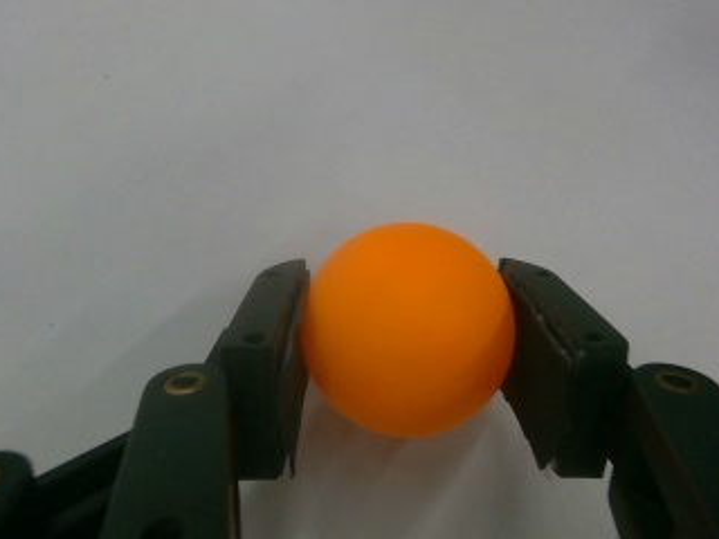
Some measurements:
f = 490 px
### Tell me the distance from the viewpoint to the spot at x=55, y=95.
Roughly 14.4 centimetres.

### Looking at this photo, what's the depth of the spot at x=625, y=263?
Roughly 14.4 centimetres.

### Say which is more distant from the camera: the spot at x=279, y=416 or the spot at x=677, y=241.
The spot at x=677, y=241.

### how far is it the spot at x=693, y=409 to the spot at x=547, y=117
Roughly 13.7 centimetres.

